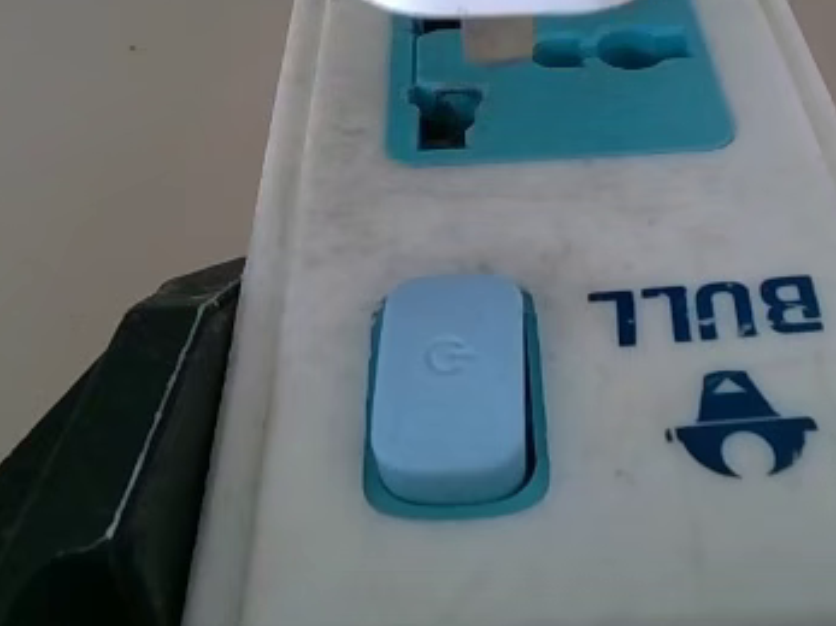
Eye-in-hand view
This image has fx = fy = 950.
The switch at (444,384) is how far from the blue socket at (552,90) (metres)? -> Estimated: 0.036 m.
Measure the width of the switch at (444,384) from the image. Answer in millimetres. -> I'd put it at 11 mm.
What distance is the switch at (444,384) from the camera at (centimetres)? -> Around 6.9 cm.
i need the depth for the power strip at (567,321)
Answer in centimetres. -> Maybe 7.6 cm.
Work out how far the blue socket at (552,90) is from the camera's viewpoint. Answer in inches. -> That's 3.7 in.
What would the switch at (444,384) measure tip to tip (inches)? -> About 0.7 in, I think.
